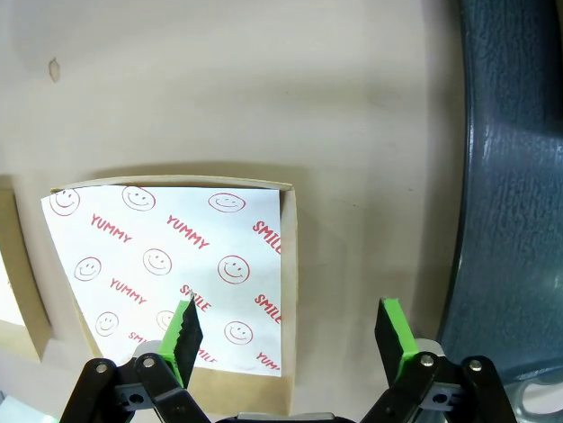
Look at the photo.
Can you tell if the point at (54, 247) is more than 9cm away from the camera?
Yep.

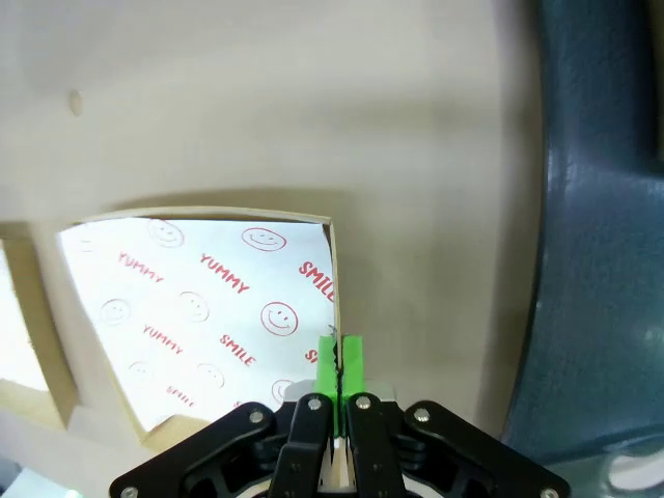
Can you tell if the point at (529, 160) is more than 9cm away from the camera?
Yep.

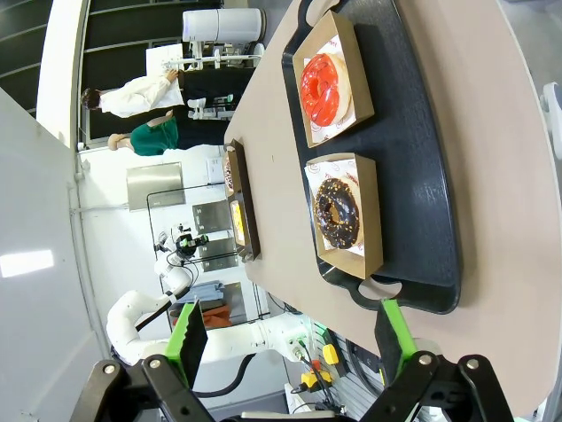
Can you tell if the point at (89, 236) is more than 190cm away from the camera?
Yep.

